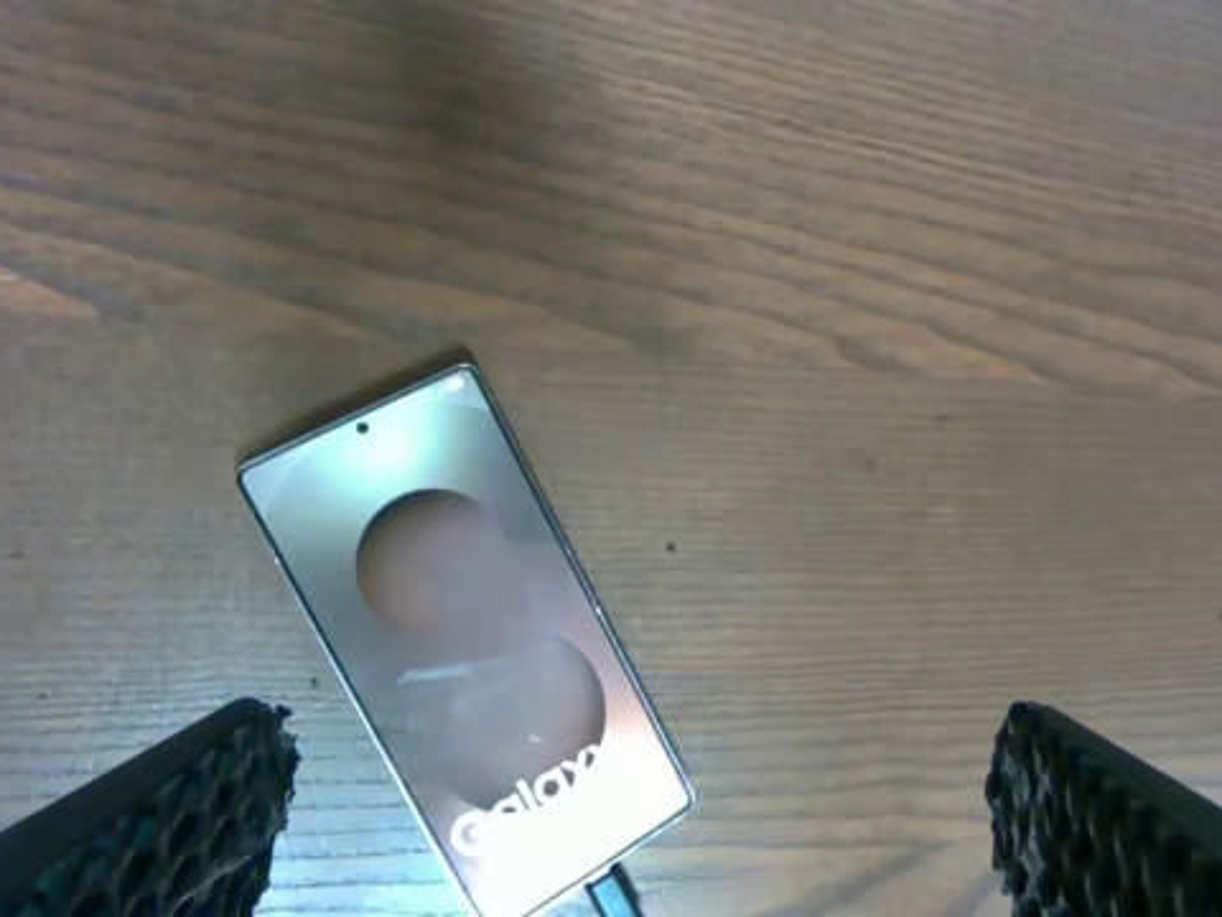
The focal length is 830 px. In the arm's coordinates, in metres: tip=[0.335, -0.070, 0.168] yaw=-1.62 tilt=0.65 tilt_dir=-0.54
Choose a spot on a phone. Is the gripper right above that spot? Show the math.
Phone: pixel (413, 531)
Where the gripper would land: (454, 622)
Error right in the picture ≈ -0.013 m
Error up in the picture ≈ 0.028 m
Picture right, in the arm's axes = (cos(yaw), sin(yaw)) = (cos(-1.62), sin(-1.62)) = (-0.049, -0.999)
Picture up, in the arm's axes = (-sin(yaw), cos(yaw)) = (0.999, -0.049)
Move = error right × picture right + error up × picture up = -0.013 × (-0.049, -0.999) + 0.028 × (0.999, -0.049) = (0.029, 0.012) m
New position = tip + move = (0.335, -0.070) + (0.029, 0.012) = (0.364, -0.058) m
Distance to move = √(0.029² + 0.012²) = 0.031 m
Lined up (within 0.02 m)? 0.031 ≥ 0.02, so no
